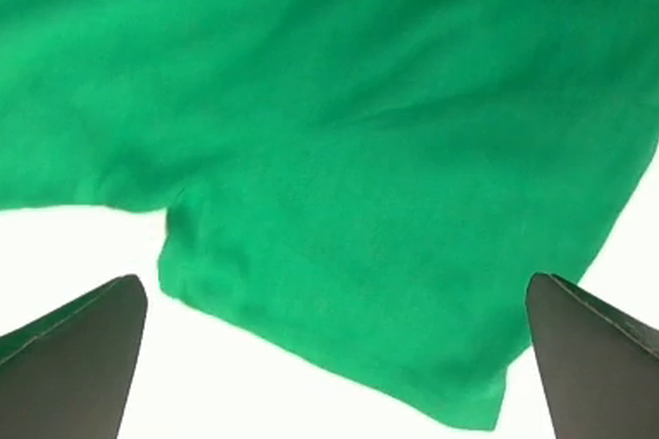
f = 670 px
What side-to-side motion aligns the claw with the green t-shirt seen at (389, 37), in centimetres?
1.8 to the right
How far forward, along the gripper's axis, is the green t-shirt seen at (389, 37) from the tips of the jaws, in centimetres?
10.4
